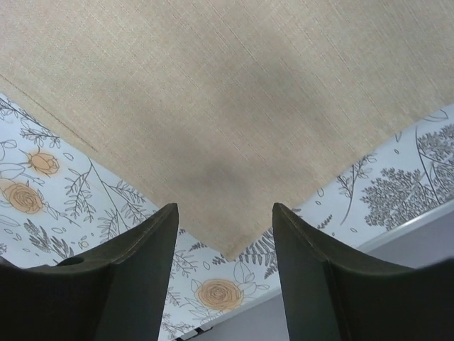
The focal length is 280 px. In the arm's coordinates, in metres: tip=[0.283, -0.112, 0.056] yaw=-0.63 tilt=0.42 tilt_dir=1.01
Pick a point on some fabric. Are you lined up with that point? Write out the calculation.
Fabric: pixel (225, 106)
Where the gripper would land: (227, 173)
Offset right in the image ≈ -0.001 m
Offset up in the image ≈ 0.045 m
Image right, in the arm's axes = (cos(yaw), sin(yaw)) = (cos(-0.63), sin(-0.63)) = (0.808, -0.589)
Image up, in the arm's axes = (-sin(yaw), cos(yaw)) = (0.589, 0.808)
Move = offset right × image right + offset up × image up = -0.001 × (0.808, -0.589) + 0.045 × (0.589, 0.808) = (0.026, 0.037) m
Target = tip + move = (0.283, -0.112) + (0.026, 0.037) = (0.309, -0.075) m
Length of the move = √(0.026² + 0.037²) = 0.045 m
Lined up (within 0.02 m)? 0.045 ≥ 0.02, so no
